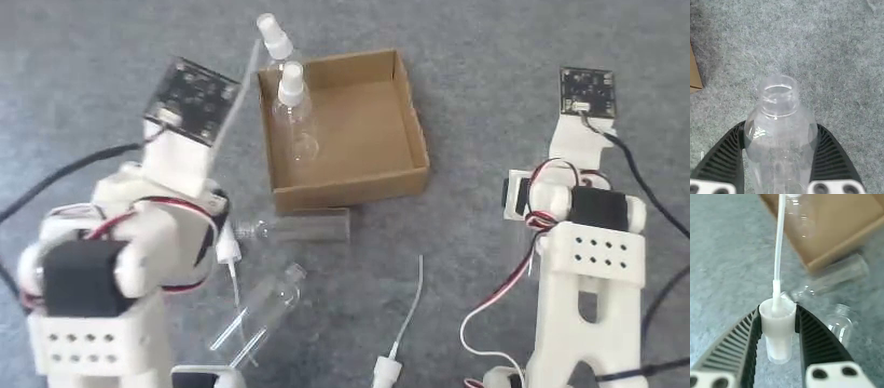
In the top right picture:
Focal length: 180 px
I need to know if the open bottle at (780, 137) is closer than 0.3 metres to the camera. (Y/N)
Y.

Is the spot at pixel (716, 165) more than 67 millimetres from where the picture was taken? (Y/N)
Y.

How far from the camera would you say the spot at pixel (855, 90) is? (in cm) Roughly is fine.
Looks like 22 centimetres.

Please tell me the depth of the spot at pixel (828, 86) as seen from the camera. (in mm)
Estimated at 217 millimetres.

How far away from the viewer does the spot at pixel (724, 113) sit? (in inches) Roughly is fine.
It's 8 inches away.

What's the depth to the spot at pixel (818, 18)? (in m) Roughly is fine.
Depth: 0.22 metres.

